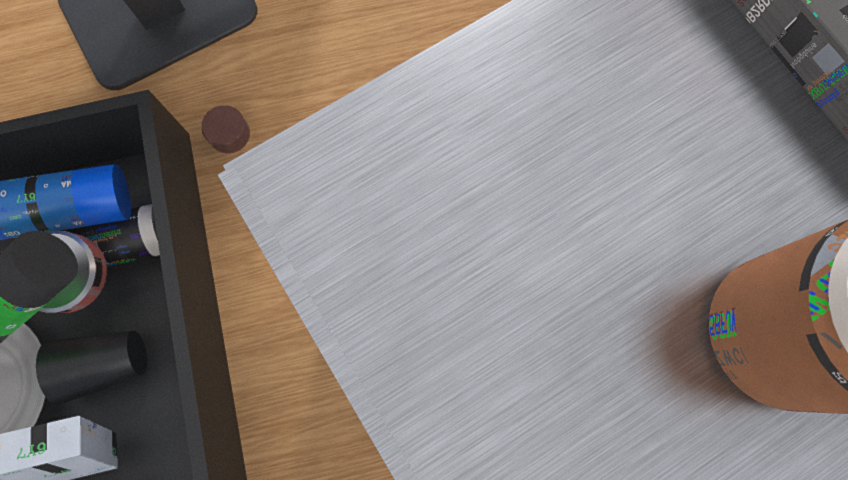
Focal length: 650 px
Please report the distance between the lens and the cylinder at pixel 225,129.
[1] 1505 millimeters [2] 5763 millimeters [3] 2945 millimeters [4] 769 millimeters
[4]

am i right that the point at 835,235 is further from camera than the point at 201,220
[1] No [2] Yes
[1]

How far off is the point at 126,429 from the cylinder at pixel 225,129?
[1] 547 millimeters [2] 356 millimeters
[2]

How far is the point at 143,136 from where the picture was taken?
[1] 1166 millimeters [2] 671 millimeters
[2]

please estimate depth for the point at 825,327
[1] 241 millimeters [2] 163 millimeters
[1]

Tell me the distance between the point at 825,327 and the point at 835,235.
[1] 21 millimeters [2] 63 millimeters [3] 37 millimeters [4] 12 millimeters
[3]

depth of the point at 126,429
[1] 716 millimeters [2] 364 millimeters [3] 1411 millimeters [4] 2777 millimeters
[1]

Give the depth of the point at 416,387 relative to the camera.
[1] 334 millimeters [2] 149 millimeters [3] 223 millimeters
[1]

